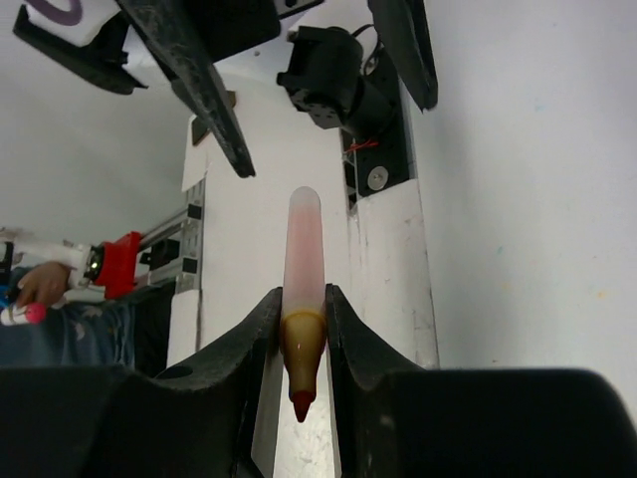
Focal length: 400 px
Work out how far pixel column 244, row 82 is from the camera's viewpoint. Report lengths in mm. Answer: 416 millimetres
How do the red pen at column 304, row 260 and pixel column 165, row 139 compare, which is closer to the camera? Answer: the red pen at column 304, row 260
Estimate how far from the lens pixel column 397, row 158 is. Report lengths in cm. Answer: 46.0 centimetres
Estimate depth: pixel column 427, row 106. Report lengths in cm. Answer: 15.2 centimetres
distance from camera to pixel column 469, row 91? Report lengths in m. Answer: 0.414 metres
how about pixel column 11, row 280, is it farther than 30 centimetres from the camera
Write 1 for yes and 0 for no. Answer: 1
